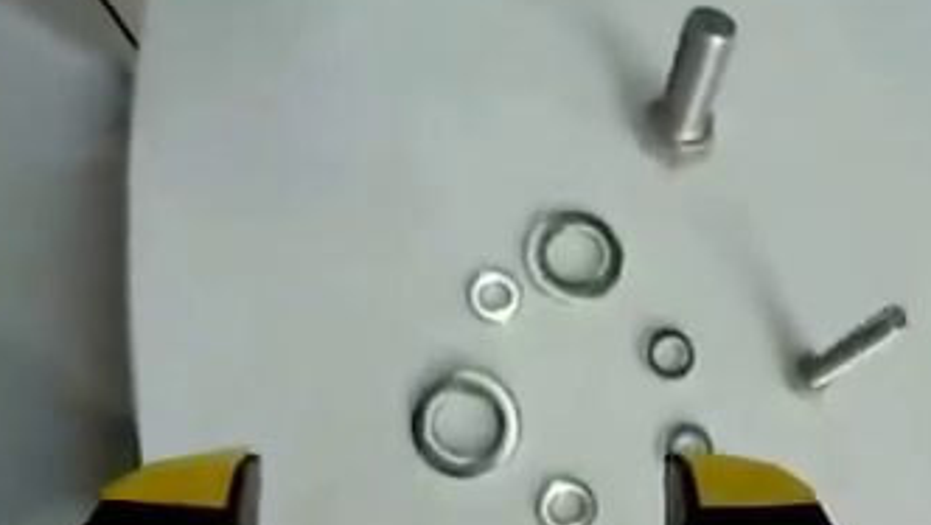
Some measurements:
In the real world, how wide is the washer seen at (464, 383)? 3.6 centimetres.
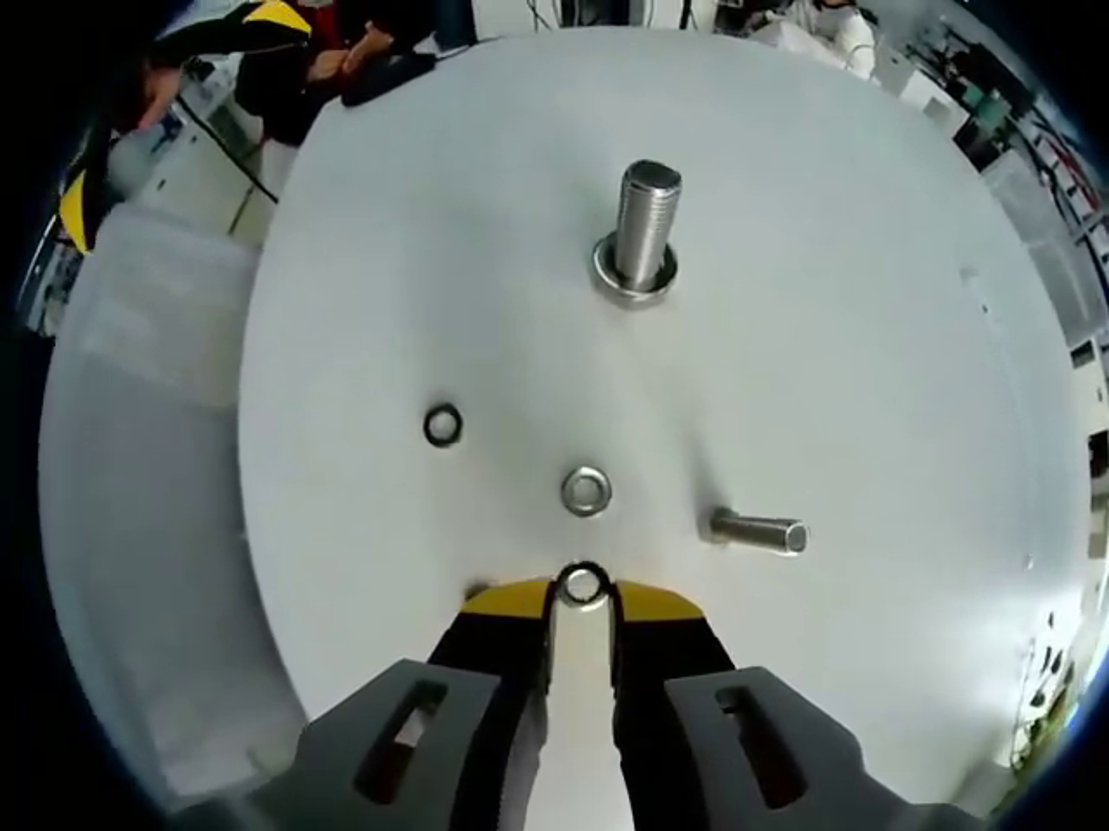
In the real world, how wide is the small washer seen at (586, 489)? 1.9 centimetres.
